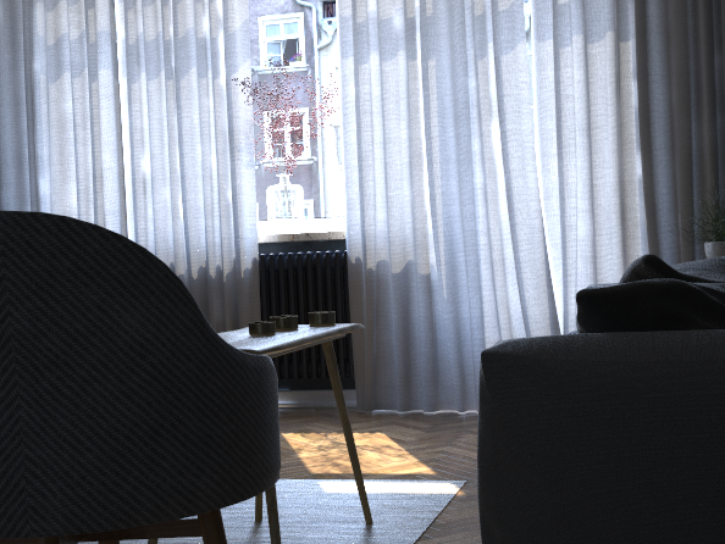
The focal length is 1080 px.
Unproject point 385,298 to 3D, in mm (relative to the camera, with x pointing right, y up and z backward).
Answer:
(104, -120, -4935)

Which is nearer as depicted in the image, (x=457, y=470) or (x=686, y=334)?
(x=686, y=334)

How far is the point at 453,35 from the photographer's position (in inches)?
188

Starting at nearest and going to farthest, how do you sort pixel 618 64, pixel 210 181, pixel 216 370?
pixel 216 370
pixel 618 64
pixel 210 181

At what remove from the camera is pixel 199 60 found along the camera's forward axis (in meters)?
5.10

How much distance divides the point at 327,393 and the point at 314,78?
61.4 inches

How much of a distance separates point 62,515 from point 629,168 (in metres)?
3.50

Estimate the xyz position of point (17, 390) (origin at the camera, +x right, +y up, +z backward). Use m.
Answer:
(-0.47, -0.16, -1.51)

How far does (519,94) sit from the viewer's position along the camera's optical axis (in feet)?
15.4

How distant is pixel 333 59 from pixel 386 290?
49.1 inches

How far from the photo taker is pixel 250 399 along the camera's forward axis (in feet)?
5.59

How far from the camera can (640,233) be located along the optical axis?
180 inches

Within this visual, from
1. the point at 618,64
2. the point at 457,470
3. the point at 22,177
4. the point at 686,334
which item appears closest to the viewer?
the point at 686,334

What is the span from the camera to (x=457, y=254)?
15.8 ft

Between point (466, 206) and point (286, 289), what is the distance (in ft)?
3.20

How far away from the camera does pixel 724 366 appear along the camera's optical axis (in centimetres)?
145

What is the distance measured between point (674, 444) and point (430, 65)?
140 inches

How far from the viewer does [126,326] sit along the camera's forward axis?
153 centimetres

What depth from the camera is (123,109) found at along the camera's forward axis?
5.25 meters

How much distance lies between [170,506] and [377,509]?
1.55 m

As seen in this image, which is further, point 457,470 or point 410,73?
point 410,73

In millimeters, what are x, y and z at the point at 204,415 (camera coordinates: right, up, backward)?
(-234, -213, -1616)

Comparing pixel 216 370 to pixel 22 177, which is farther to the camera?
pixel 22 177
